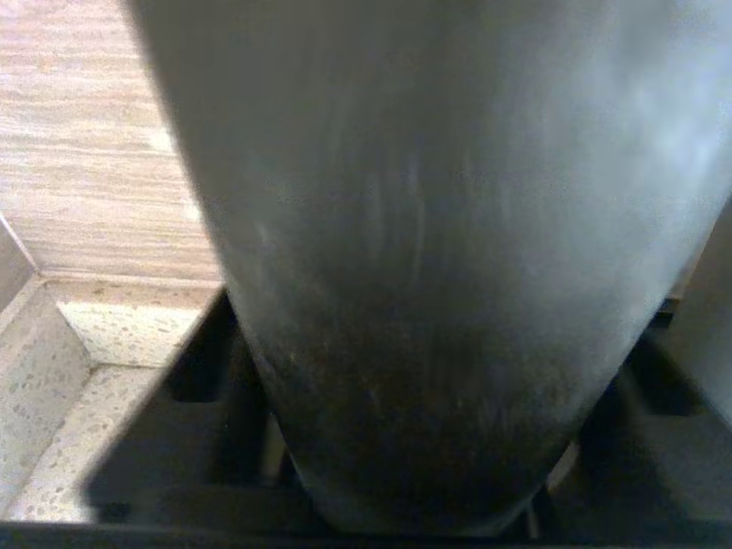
(1) Depth order question: does the point at (x=39, y=349) come after the point at (x=601, y=455) going away from the camera? Write 1 for yes and 0 for no.
Solution: 1
